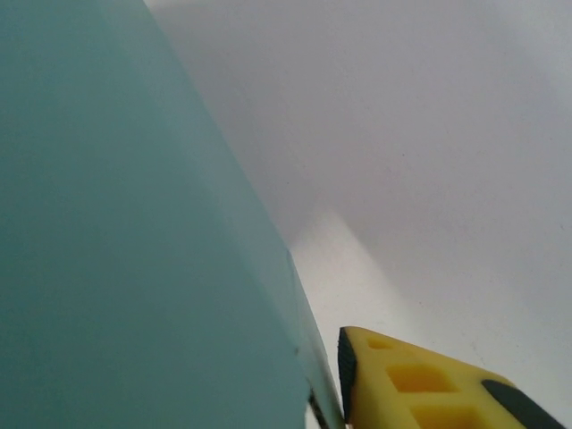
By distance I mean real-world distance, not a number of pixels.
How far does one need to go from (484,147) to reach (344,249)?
0.090 meters

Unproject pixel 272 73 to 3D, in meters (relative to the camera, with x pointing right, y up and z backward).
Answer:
(-0.008, 0.073, -0.181)

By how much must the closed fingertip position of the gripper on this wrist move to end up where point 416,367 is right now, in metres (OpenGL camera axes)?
(0.025, 0.004, 0.023)

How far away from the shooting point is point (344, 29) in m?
0.179

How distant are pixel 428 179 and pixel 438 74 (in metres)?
0.054

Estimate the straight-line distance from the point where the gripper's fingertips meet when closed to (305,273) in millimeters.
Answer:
90

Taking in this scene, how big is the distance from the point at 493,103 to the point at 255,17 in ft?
0.430

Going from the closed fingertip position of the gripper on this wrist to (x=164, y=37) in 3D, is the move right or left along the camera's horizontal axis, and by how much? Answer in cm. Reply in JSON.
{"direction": "left", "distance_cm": 6.6}

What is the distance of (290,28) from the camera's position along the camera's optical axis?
18.0cm

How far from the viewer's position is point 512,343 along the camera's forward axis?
0.595ft

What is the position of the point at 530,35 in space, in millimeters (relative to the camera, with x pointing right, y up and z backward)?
(124, 91, -177)

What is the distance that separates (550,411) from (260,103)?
0.222m

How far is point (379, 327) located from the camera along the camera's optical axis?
7.21 inches

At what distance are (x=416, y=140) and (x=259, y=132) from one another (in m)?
0.081

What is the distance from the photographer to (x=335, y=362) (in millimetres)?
184

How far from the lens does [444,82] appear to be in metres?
0.179

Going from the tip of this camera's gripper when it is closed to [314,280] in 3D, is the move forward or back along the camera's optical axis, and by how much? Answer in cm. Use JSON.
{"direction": "forward", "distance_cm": 8.9}

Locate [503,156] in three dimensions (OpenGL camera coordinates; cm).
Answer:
(11.1, 2.9, -17.9)

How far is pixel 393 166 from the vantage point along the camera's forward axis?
18.0 cm

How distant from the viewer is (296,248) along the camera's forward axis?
18.3 cm

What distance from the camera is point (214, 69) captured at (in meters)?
0.182

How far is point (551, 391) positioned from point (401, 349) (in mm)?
167
